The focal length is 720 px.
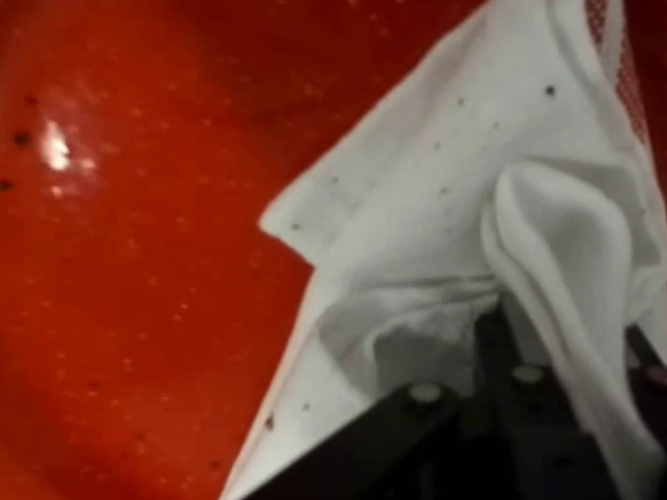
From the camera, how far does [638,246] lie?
5.75 inches

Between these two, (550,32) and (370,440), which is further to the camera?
(550,32)

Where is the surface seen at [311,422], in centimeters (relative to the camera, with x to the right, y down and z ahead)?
(-0.5, 3.8, 16.0)

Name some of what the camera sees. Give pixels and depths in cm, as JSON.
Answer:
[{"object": "whitish tea towel", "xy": [435, 174], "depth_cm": 15.3}, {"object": "bright red plate", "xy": [113, 321], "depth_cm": 19.0}]

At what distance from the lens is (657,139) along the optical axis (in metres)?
0.164

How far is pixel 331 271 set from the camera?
0.541ft

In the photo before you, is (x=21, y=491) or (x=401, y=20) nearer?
(x=401, y=20)

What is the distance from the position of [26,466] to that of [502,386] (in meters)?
0.143

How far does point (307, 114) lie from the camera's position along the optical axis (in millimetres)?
167

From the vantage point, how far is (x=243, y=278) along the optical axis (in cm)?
18.6

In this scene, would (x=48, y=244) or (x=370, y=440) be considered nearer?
(x=370, y=440)

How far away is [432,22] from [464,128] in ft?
0.084

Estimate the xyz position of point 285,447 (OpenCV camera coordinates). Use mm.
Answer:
(-11, 44, 163)

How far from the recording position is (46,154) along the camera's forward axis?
0.574ft

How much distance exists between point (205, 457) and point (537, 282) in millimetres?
117

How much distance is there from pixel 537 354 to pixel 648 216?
3.9cm

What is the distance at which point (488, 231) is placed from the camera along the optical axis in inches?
5.74

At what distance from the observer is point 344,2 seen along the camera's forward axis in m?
0.156
